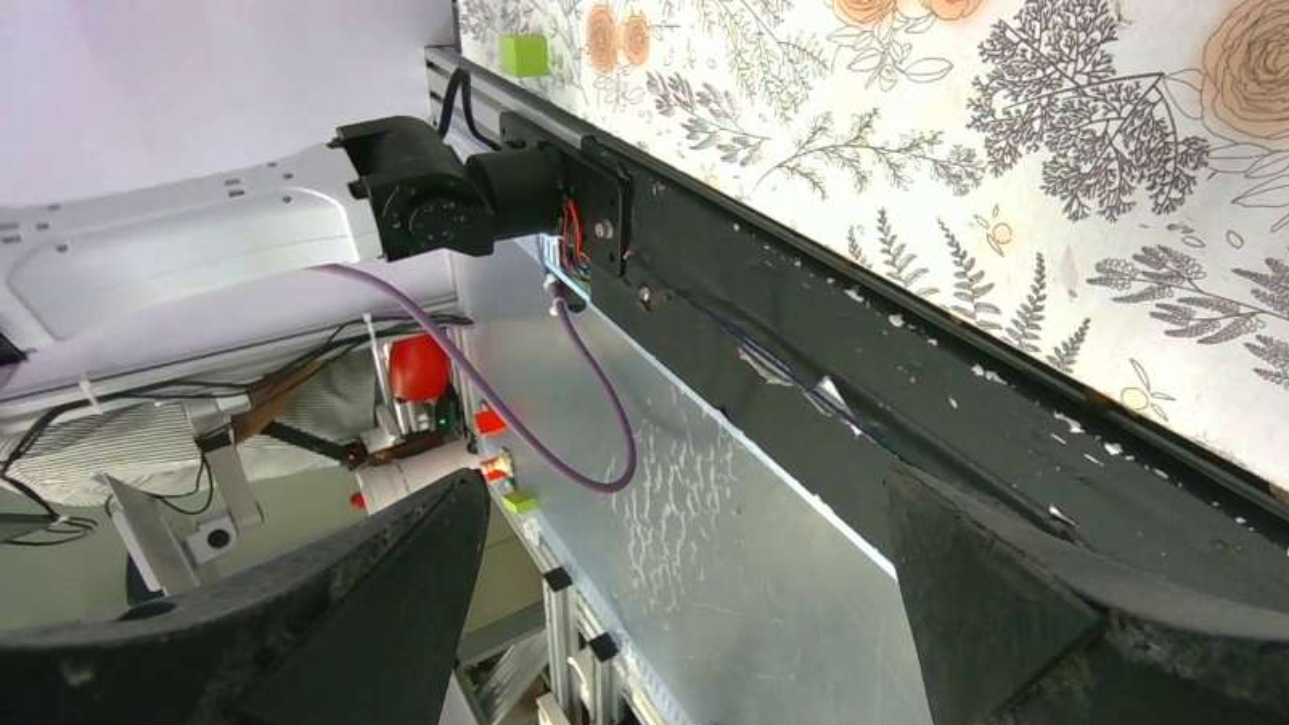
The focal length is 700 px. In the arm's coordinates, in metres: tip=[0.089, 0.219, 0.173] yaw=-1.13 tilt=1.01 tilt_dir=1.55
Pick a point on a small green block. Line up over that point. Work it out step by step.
Small green block: at (523, 47)
Spot straight below the gripper: (1096, 309)
Error right in the image ≈ -0.418 m
Error up in the image ≈ 0.073 m
Image right, in the arm's axes = (cos(yaw), sin(yaw)) = (cos(-1.13), sin(-1.13)) = (0.427, -0.904)
Image up, in the arm's axes = (-sin(yaw), cos(yaw)) = (0.904, 0.427)
Move = error right × image right + error up × image up = -0.418 × (0.427, -0.904) + 0.073 × (0.904, 0.427) = (-0.112, 0.409) m
Goal = tip + move = (0.089, 0.219) + (-0.112, 0.409) = (-0.023, 0.628) m
Distance to move = √((-0.112)² + 0.409²) = 0.424 m
Lined up already (within 0.02 m)? 0.424 ≥ 0.02, so no
